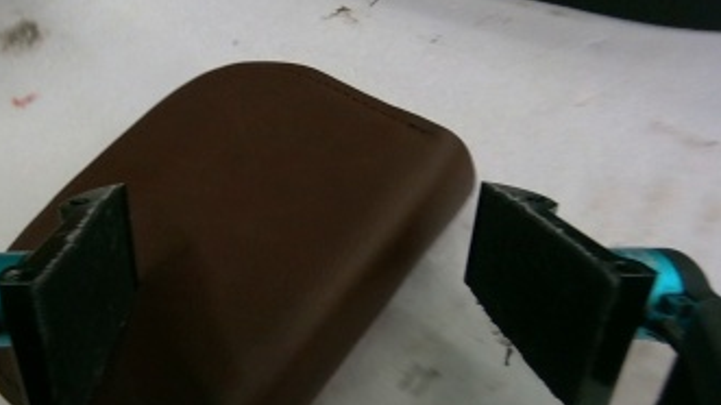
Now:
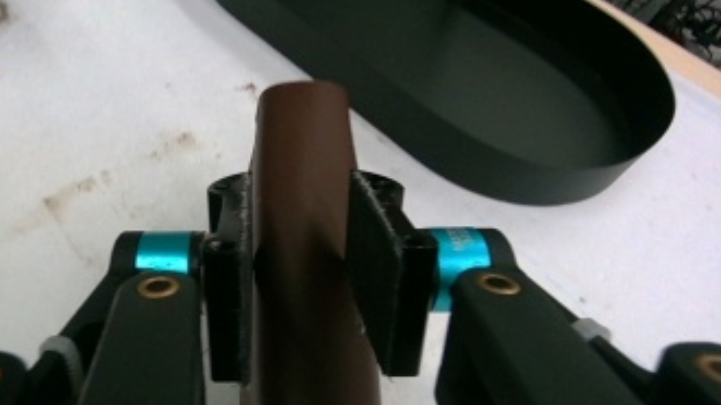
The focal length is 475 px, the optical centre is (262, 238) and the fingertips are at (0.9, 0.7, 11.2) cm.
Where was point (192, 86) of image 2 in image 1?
[267, 33]
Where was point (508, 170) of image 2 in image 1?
out of view
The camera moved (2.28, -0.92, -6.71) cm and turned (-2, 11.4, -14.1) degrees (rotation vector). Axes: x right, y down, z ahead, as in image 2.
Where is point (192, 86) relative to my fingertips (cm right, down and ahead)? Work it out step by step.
Match in image 1: (267, 33)
Lens distortion: small
Corrected for the turn = (267, 33) rotated by (2, -11.4, 14.1) degrees = (225, 7)
Parallax in y = 7 − 86 = -79 px
Pixels from centre = 7 − 238 = -231 px
Depth = (focal length × move down − pixels from centre × move ahead) ÷ parallax = (475 × (-0.92) − (-231) × (-6.71)) ÷ (-79) = (-437 − 1550.01) ÷ (-79) = -1987.01 ÷ (-79) = 25.2 cm
Right of the camera = (x − centre x) × depth ÷ focal length = (192 − 262) × 25.2 ÷ 475 = -3.7 cm
Down from the camera = (y − centre y) × depth ÷ focal length = (86 − 238) × 25.2 ÷ 475 = -8.1 cm
From the fingertips = (right, down, depth) − fingertips = (-3.7, -8.1, 25.2) − (0.9, 0.7, 11.2) = (-4.6, -8.8, 14.0) cm
Is that point where the fingertips would close? no
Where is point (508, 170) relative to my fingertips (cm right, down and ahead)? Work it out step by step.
Match in image 1: out of view, so can't triangulate
Estimated depth ≈ 21.4 cm
Right of the camera = (x − centre x) × depth ÷ focal length = (508 − 262) × 21.4 ÷ 475 = 11.1 cm
Down from the camera = (y − centre y) × depth ÷ focal length = (170 − 238) × 21.4 ÷ 475 = -3.1 cm
From the fingertips = (right, down, depth) − fingertips = (11.1, -3.1, 21.4) − (0.9, 0.7, 11.2) = (10.2, -3.8, 10.2) cm
Is that point where the fingertips would close? no
